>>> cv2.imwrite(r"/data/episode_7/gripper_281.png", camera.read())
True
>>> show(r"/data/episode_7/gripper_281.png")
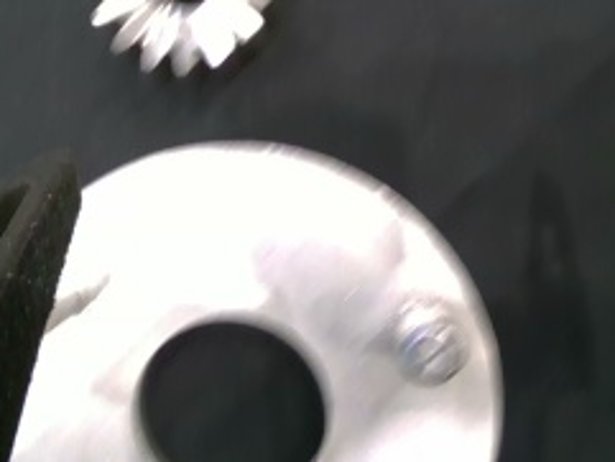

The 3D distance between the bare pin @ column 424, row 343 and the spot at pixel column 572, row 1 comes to 9.8 cm.
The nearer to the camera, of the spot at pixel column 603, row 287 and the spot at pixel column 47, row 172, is the spot at pixel column 47, row 172.
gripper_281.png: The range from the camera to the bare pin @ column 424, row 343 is 21.5 cm.
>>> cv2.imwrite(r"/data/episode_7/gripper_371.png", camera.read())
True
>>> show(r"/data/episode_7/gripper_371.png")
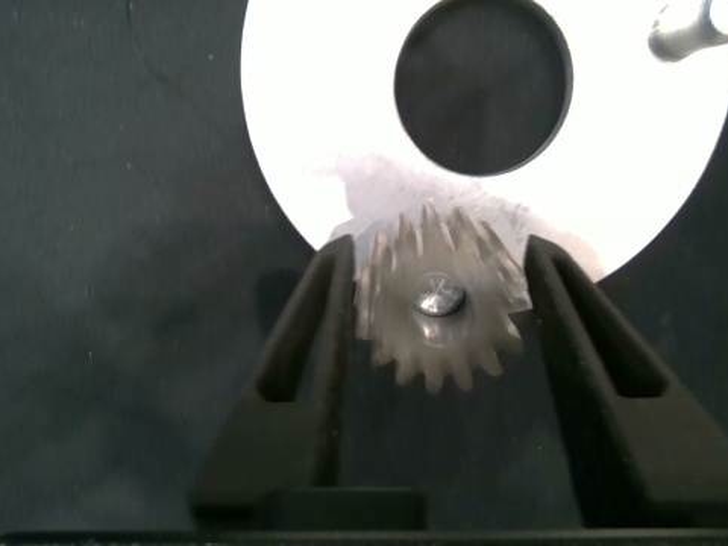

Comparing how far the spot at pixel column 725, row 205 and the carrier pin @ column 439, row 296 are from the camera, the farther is the spot at pixel column 725, row 205.
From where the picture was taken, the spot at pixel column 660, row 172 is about 13.7 cm away.
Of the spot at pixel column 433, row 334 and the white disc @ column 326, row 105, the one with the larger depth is the white disc @ column 326, row 105.
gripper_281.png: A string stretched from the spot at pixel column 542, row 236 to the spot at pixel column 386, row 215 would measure 4.3 cm.
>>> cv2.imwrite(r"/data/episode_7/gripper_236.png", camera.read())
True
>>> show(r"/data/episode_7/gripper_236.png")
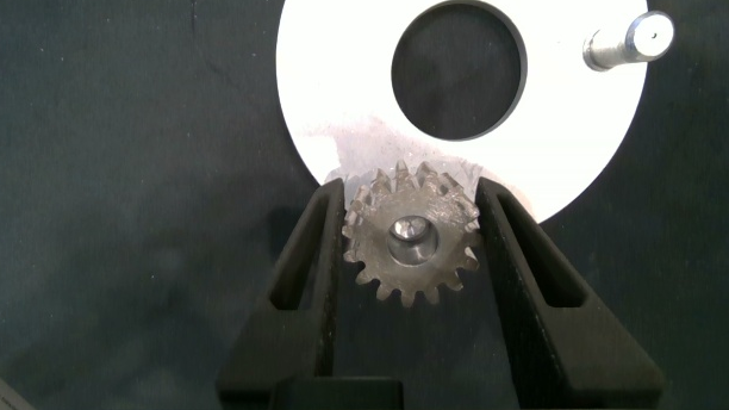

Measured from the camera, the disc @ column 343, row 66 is 14.5 cm away.
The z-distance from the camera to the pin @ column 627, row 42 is 11.9 cm.
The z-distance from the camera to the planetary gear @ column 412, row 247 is 11.7 cm.
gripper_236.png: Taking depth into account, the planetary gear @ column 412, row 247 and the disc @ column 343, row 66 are 7.4 cm apart.
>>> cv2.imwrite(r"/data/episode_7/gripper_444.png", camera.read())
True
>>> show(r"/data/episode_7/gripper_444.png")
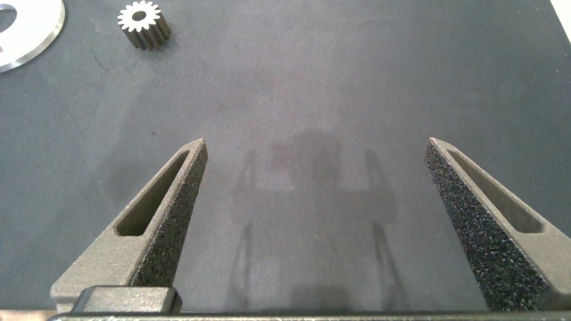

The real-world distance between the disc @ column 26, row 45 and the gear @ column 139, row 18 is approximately 12.0 cm.
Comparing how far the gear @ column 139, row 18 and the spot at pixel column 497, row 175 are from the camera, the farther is the gear @ column 139, row 18.
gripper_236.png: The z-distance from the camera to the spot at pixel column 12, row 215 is 18.0 cm.
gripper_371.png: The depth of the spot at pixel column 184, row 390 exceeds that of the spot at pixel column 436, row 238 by 7.0 cm.
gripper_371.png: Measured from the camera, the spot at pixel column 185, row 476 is 19.3 cm away.
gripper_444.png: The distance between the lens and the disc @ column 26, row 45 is 29.5 cm.
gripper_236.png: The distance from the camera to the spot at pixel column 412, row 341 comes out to 18.3 cm.
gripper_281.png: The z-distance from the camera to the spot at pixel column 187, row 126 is 22.0 cm.
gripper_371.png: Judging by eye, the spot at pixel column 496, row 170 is 14.7 cm from the camera.
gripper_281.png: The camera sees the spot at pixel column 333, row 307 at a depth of 21.6 cm.
